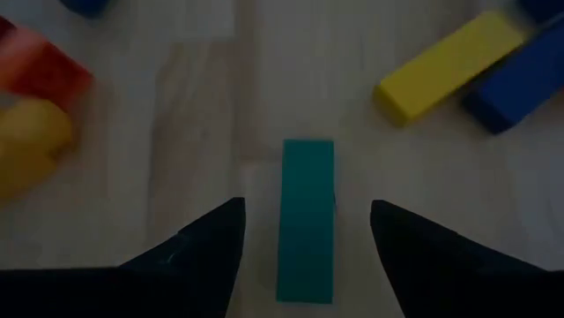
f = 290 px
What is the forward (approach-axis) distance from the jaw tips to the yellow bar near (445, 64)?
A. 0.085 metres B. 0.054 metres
B.
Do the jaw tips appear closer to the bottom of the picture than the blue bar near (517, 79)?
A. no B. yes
B.
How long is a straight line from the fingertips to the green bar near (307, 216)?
0.015 metres
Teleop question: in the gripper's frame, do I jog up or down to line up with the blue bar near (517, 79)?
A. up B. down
A.
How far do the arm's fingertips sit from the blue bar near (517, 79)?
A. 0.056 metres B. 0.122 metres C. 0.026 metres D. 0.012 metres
B.
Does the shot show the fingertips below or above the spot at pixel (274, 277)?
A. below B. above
B.
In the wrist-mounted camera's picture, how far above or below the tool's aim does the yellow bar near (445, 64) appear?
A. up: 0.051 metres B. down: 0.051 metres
A.
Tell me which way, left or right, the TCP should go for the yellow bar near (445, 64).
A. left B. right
B.
